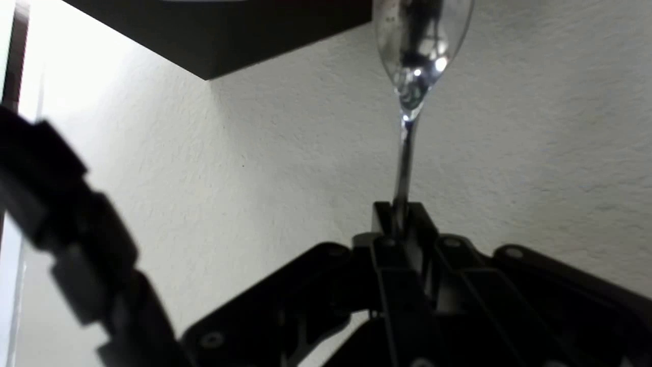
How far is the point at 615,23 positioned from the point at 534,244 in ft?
0.563

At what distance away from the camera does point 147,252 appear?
42.5cm

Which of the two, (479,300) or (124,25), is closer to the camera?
(479,300)

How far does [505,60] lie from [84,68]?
532 millimetres

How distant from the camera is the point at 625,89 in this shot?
0.263 m

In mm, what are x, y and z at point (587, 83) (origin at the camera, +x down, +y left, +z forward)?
(-74, -189, 273)

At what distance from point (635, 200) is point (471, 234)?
0.105 metres

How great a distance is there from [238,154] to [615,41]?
336mm

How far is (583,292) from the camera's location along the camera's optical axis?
10.1cm

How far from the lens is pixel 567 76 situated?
0.916 ft

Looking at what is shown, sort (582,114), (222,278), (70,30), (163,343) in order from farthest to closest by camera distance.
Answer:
(70,30) → (222,278) → (582,114) → (163,343)

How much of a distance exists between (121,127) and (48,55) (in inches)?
8.30

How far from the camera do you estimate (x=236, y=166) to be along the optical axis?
39.5 cm

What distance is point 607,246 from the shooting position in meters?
0.251

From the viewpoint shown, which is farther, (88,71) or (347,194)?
(88,71)

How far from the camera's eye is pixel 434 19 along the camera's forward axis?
0.147 m

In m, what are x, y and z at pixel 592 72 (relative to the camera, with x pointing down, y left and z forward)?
(-0.082, -0.193, 0.273)

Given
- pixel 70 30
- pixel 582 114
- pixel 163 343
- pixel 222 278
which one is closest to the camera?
pixel 163 343

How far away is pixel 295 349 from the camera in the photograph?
4.00 inches

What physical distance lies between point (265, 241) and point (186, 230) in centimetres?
10.2

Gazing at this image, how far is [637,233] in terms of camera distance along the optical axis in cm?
24.5

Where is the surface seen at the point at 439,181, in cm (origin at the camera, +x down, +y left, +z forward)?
(-0.3, -9.0, 30.4)

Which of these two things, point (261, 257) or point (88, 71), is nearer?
point (261, 257)
